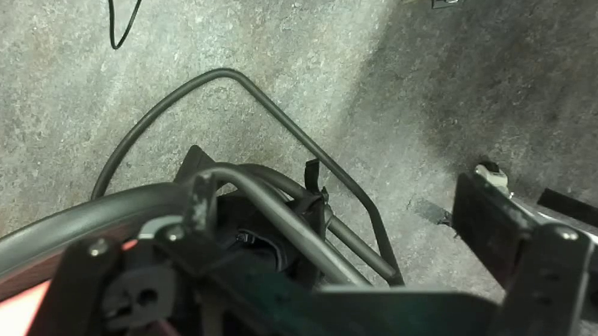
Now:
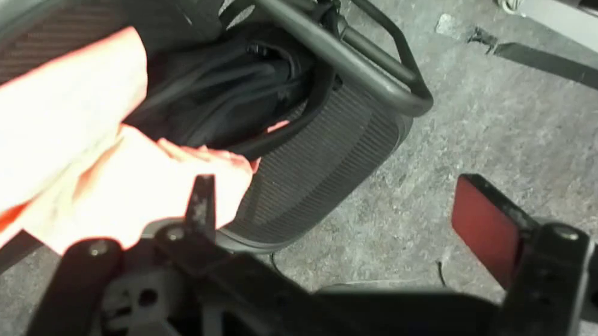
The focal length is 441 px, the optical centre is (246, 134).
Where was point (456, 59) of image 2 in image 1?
[426, 239]
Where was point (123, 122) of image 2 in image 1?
hidden
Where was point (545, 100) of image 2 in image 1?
hidden
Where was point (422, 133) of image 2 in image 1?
hidden
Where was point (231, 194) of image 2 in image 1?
out of view
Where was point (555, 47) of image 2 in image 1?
hidden
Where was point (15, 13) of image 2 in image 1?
[29, 249]
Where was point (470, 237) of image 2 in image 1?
on the gripper
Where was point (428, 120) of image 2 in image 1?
hidden
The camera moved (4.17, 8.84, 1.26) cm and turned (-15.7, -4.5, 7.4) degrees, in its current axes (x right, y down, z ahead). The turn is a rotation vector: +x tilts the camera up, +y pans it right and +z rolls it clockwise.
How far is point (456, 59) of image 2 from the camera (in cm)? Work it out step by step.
Same point in image 1: (426, 239)
Lens distortion: small
Corrected for the turn = (426, 239) rotated by (15.7, 4.5, -7.4) degrees = (468, 91)
Disparity in y = 91 - 59 = 32 px
Pixels from centre = 91 - 134 = -43 px
Depth = (focal length * move down - pixels from centre * move ahead) / disparity = (441 * 8.84 - (-43) * 1.26) / 32 = (3898.44 - (-54.18)) / 32 = 3952.62 / 32 = 123.5 cm
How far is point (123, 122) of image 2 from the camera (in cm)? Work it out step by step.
Same point in image 1: hidden, so can't triangulate
Depth ~ 42.9 cm
